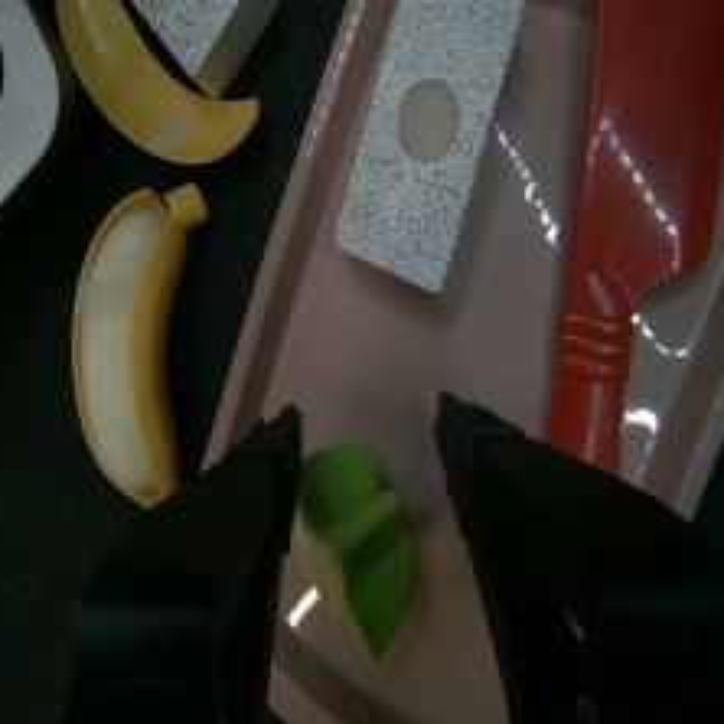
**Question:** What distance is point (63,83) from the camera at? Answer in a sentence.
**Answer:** Point (63,83) appears at a camera distance of 7.0 inches.

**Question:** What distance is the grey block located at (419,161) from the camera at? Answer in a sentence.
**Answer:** The grey block located at (419,161) appears at a camera distance of 6.2 inches.

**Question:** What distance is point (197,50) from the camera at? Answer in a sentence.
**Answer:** Point (197,50) appears at a camera distance of 6.7 inches.

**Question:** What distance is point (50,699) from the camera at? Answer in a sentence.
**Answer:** Point (50,699) appears at a camera distance of 8.3 inches.

